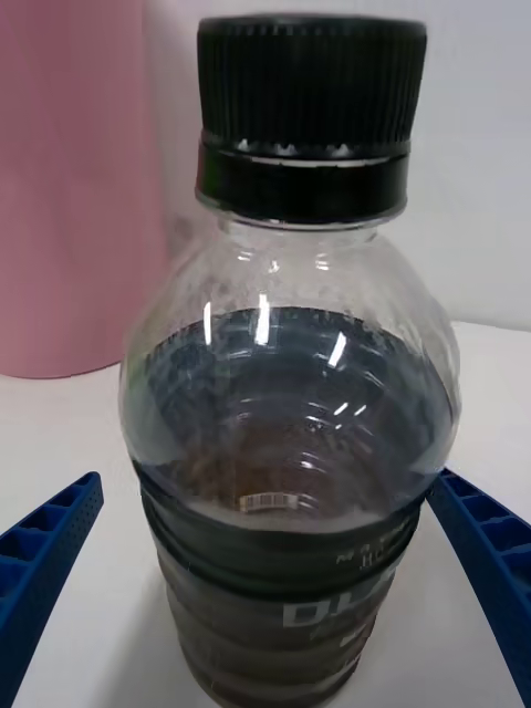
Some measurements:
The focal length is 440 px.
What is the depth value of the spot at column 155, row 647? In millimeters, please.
156 mm.
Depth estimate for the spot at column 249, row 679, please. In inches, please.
4.5 in.
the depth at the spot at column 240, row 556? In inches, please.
3.1 in.
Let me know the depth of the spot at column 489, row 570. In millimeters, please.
97 mm.
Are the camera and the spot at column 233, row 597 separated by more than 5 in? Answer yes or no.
No.
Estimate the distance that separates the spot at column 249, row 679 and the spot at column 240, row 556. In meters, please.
0.062 m.
